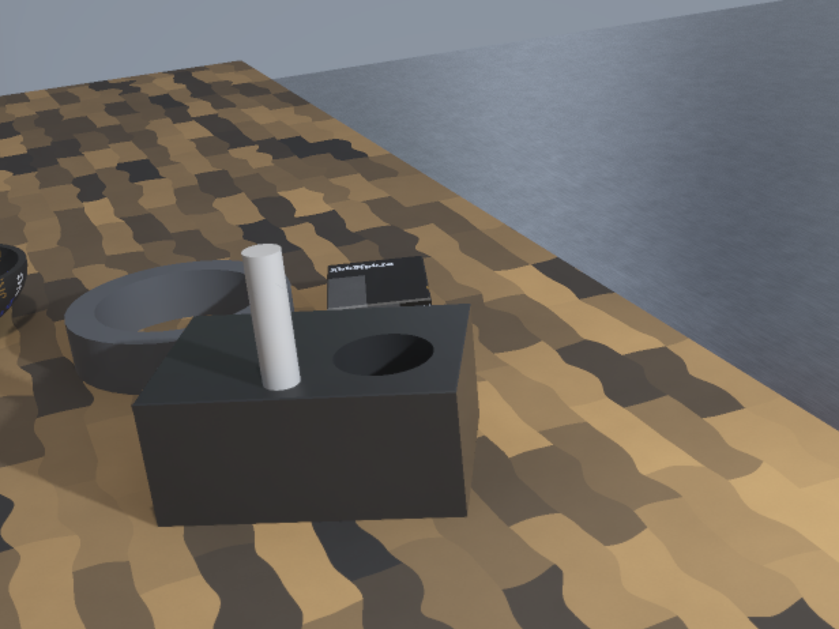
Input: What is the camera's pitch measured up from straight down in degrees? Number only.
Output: 68
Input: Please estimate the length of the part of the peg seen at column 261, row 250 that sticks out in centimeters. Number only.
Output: 5
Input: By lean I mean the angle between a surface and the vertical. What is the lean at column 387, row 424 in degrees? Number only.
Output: 0
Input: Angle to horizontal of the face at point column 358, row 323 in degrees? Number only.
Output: 0
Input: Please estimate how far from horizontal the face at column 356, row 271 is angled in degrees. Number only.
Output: 0
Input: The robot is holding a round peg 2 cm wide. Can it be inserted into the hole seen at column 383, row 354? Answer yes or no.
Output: yes
